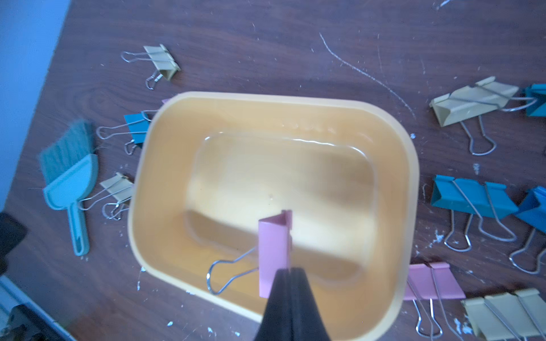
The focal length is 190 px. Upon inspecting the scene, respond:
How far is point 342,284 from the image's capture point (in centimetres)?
18.3

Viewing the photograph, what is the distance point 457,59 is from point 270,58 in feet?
0.67

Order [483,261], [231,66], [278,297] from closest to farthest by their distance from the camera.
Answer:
1. [278,297]
2. [483,261]
3. [231,66]

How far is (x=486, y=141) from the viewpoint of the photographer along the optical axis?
7.01 inches

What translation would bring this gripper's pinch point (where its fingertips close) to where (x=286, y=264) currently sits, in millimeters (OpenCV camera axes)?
(3, 3, 24)

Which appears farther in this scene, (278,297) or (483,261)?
(483,261)

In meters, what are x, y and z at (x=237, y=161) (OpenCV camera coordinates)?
(-0.054, -0.012, 0.240)

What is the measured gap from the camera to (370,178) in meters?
0.20

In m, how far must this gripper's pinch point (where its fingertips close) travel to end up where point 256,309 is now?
0.08

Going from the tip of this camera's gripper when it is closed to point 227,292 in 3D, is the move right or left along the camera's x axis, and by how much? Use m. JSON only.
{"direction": "left", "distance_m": 0.046}

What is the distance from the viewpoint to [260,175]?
22.9 cm

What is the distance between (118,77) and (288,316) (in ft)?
1.44

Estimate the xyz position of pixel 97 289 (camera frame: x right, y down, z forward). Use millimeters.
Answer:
(-274, 164, 286)

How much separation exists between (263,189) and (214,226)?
0.246 ft

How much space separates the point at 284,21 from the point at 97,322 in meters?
0.48

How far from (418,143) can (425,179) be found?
35mm

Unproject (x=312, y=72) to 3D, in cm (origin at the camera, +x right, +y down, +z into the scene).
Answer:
(4.0, -11.3, 23.3)

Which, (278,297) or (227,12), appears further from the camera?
(227,12)

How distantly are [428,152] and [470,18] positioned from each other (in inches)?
5.42

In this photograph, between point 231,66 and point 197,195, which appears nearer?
point 197,195

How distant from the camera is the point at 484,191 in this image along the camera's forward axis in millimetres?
164

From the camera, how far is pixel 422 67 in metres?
0.20

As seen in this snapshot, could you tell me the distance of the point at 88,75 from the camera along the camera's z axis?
0.36 m

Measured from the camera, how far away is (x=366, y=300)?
0.15 m

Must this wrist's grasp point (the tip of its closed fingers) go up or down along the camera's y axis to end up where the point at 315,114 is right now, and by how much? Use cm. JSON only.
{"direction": "up", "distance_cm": 9.9}

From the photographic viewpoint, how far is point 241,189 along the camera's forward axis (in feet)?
0.76

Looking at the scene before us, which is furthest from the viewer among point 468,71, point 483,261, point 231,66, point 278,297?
point 231,66
